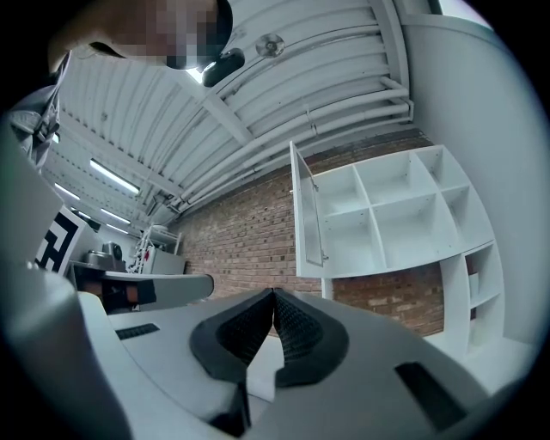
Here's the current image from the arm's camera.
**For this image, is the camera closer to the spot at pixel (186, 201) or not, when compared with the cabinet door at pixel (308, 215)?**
nope

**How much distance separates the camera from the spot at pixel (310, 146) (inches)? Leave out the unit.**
48.8

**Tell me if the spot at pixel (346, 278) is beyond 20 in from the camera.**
yep

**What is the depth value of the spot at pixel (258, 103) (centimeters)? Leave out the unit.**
114.5

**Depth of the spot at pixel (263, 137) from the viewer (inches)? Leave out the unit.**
46.6

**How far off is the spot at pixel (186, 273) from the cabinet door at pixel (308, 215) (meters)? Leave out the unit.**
2.210

